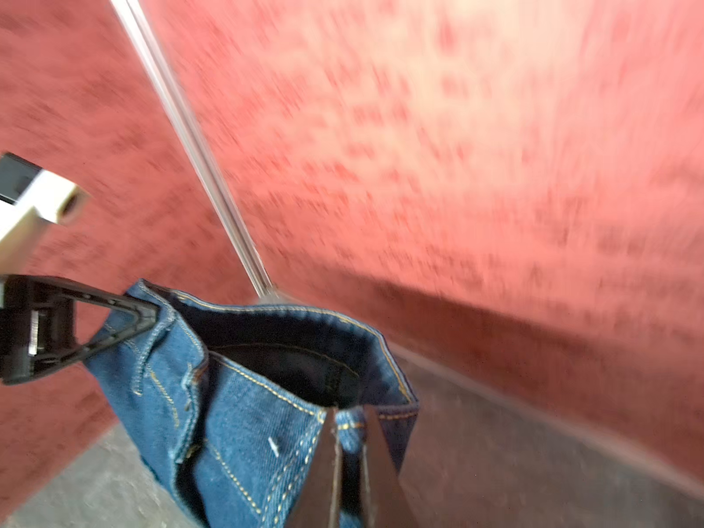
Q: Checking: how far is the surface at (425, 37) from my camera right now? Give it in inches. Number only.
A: 10.3
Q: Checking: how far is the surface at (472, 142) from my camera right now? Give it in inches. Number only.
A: 11.3
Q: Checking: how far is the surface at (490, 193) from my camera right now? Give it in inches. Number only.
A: 12.0
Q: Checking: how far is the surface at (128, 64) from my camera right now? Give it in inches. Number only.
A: 20.9
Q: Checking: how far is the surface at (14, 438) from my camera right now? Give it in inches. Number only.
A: 20.0
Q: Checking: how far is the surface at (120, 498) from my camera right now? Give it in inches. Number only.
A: 18.0
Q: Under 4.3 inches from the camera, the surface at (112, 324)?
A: No.
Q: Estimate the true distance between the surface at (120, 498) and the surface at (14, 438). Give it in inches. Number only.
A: 9.6
